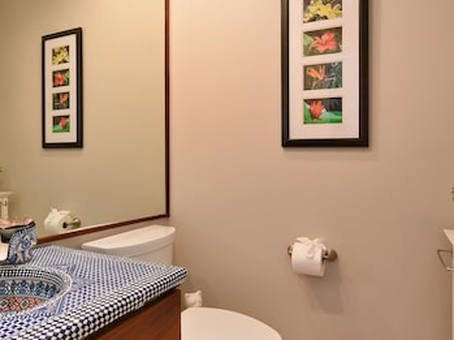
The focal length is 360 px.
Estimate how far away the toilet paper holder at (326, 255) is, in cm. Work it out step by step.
Endpoints: (287, 251), (338, 256)
Actual span ≈ 22.5 cm
Apparent span = √((338 - 287)² + (256 - 251)²) = 51 px
Distance = focal length × actual span / apparent span = 360 × 22.5 / 51 = 158.8 cm
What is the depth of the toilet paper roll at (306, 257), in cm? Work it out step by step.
Endpoints: (306, 236), (306, 275)
Actual span ≈ 16.6 cm
Apparent span = 275 - 236 = 39 px
Distance = focal length × actual span / apparent span = 360 × 16.6 / 39 = 153.2 cm
